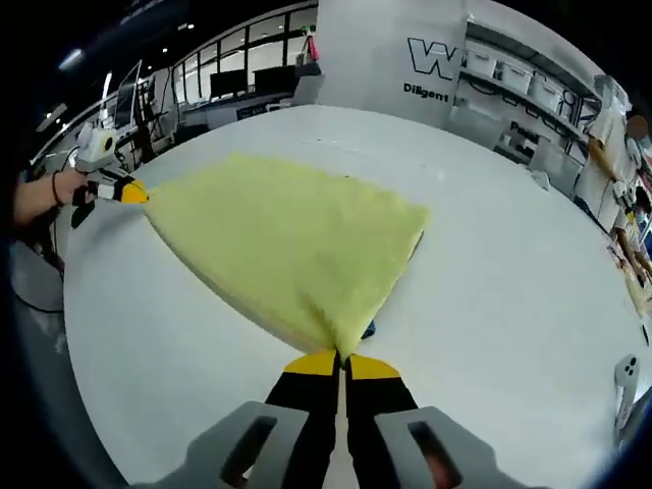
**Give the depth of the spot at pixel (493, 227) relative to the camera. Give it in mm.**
About 244 millimetres.

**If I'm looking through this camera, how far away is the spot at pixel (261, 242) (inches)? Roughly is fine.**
About 7 inches.

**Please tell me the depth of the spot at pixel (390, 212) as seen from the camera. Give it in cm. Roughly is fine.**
About 23 centimetres.

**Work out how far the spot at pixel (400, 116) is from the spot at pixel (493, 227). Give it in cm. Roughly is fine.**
About 248 centimetres.

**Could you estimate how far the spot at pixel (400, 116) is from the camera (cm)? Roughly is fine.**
About 207 centimetres.

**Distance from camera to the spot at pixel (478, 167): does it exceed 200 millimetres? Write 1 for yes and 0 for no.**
1

